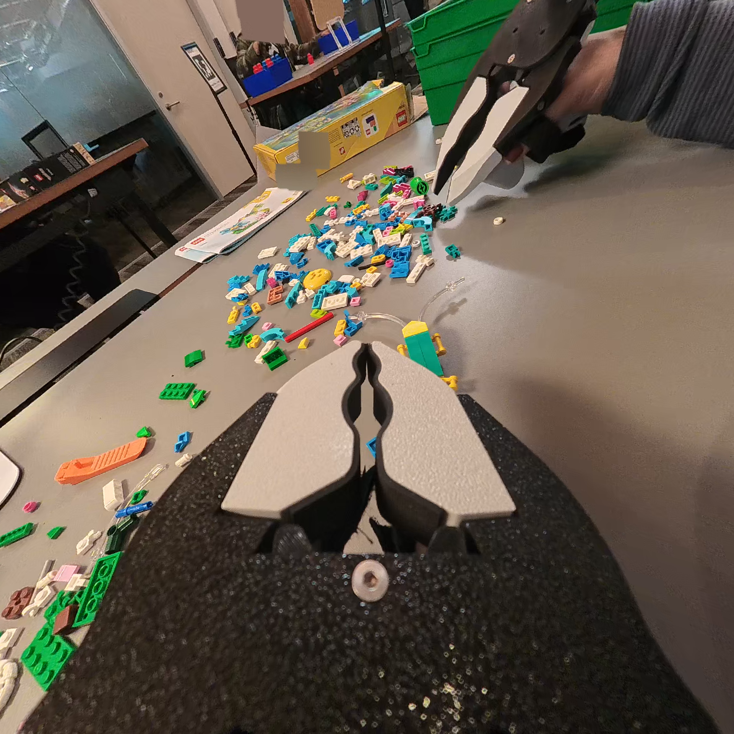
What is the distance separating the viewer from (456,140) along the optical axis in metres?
0.28

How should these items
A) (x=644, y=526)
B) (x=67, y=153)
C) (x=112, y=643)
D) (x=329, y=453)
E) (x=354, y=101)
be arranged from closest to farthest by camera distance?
(x=112, y=643) → (x=329, y=453) → (x=644, y=526) → (x=354, y=101) → (x=67, y=153)

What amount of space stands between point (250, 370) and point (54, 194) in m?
1.55

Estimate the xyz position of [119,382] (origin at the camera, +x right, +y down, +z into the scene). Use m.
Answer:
(-0.259, 0.016, 0.322)

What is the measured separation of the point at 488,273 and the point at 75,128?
4.14 metres

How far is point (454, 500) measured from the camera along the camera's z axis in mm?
66

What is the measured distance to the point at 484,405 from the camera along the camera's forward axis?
0.17m

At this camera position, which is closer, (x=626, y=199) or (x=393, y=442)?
(x=393, y=442)

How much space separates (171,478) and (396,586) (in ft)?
0.72

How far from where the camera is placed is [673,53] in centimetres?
21.7

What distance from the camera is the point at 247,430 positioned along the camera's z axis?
82mm

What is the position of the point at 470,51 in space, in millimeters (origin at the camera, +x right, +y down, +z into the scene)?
(139, -425, 414)

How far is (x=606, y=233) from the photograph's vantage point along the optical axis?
0.23 m

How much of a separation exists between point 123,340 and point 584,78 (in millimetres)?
530

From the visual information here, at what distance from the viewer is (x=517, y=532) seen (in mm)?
60

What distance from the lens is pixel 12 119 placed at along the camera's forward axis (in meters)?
2.42

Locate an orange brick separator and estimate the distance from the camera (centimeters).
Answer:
(99, 460), 24.3 centimeters

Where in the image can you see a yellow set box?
(337, 127)

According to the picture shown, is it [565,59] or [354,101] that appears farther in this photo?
[354,101]

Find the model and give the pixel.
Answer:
[421, 345]
